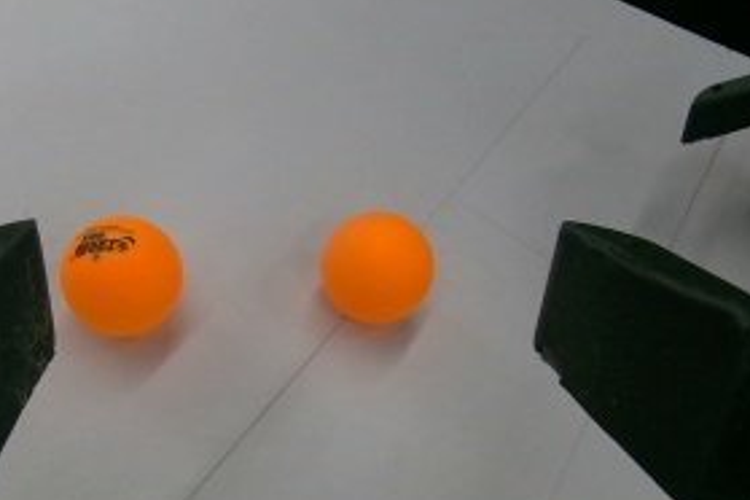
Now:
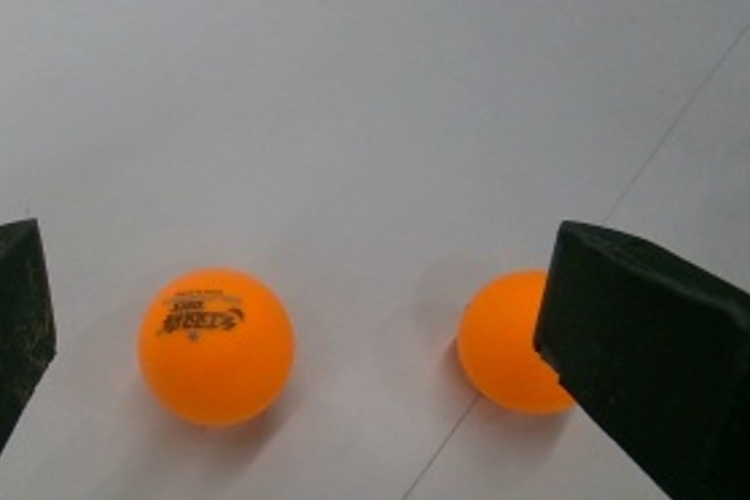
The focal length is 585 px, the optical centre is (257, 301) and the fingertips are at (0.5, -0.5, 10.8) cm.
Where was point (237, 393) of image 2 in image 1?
[135, 309]
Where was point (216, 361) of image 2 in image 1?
[114, 276]
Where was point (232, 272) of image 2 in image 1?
[135, 218]
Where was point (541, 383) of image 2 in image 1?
[392, 299]
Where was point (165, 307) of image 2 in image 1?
[77, 240]
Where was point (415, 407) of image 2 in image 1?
[291, 326]
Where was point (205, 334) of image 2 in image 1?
[105, 256]
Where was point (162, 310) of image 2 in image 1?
[75, 242]
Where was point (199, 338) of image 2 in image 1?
[100, 259]
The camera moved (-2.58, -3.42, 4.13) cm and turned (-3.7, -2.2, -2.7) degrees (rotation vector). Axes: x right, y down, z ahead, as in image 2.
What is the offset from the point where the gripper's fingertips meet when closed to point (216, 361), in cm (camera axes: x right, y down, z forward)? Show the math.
Same point in image 1: (114, 276)
Lens distortion: small
Without the rotation = (114, 276) rotated by (3.7, 2.2, 2.7) degrees = (139, 232)
Disparity in y = 232 - 361 = -129 px
Pixels from centre = 232 - 301 = -69 px
Depth = (focal length · move down - pixels from centre · move ahead) / disparity = (585 · (-3.42) - (-69) · 4.13) / (-129) = (-2000.7 - (-284.97)) / (-129) = -1715.73 / (-129) = 13.3 cm
Right of the camera = (x - centre x) · depth / focal length = (216 - 257) · 13.3 / 585 = -0.9 cm
Down from the camera = (y - centre y) · depth / focal length = (361 - 301) · 13.3 / 585 = 1.4 cm
Offset = (right, down, depth) - fingertips = (-0.9, 1.4, 13.3) - (0.5, -0.5, 10.8) = (-1.4, 1.9, 2.5) cm
Between the fingers? no
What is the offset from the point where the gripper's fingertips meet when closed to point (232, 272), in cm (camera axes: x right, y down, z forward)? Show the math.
Same point in image 1: (135, 218)
Lens distortion: small
Without the rotation = (135, 218) rotated by (3.7, 2.2, 2.7) degrees = (162, 175)
Disparity in y = 175 - 272 = -97 px
Pixels from centre = 175 - 301 = -126 px
Depth = (focal length · move down - pixels from centre · move ahead) / disparity = (585 · (-3.42) - (-126) · 4.13) / (-97) = (-2000.7 - (-520.38)) / (-97) = -1480.32 / (-97) = 15.3 cm
Right of the camera = (x - centre x) · depth / focal length = (232 - 257) · 15.3 / 585 = -0.7 cm
Down from the camera = (y - centre y) · depth / focal length = (272 - 301) · 15.3 / 585 = -0.8 cm
Offset = (right, down, depth) - fingertips = (-0.7, -0.8, 15.3) - (0.5, -0.5, 10.8) = (-1.2, -0.3, 4.5) cm
Between the fingers? no
